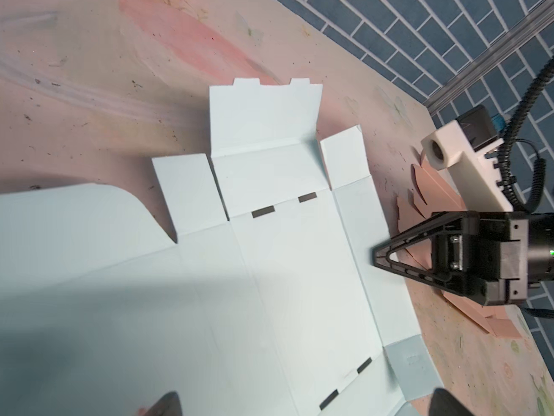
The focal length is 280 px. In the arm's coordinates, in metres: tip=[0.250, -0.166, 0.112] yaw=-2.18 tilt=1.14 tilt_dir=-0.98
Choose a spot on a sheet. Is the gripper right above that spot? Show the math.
Sheet: at (282, 269)
Going straight down, the gripper lands at: (184, 415)
Gap right in the picture ≈ 0.046 m
Gap up in the picture ≈ 0.089 m
Picture right, in the arm's axes = (cos(yaw), sin(yaw)) = (cos(-2.18), sin(-2.18)) = (-0.572, -0.820)
Picture up, in the arm's axes = (-sin(yaw), cos(yaw)) = (0.820, -0.572)
Move = gap right × picture right + gap up × picture up = 0.046 × (-0.572, -0.820) + 0.089 × (0.820, -0.572) = (0.047, -0.089) m
New position = tip + move = (0.250, -0.166) + (0.047, -0.089) = (0.297, -0.255) m
Distance to move = √(0.047² + (-0.089)²) = 0.101 m
Lined up (within 0.02 m)? 0.101 ≥ 0.02, so no
